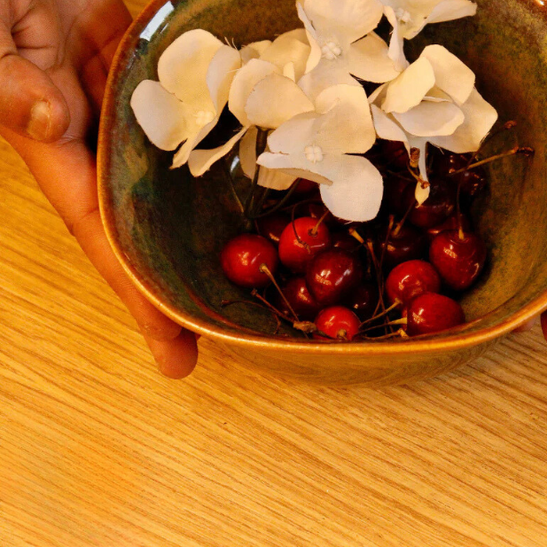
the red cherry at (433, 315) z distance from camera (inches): 18.4
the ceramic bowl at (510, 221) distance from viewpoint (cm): 50.9
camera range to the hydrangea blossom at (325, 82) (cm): 49.3
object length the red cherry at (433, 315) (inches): 0.8
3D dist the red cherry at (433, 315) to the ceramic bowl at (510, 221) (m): 0.062
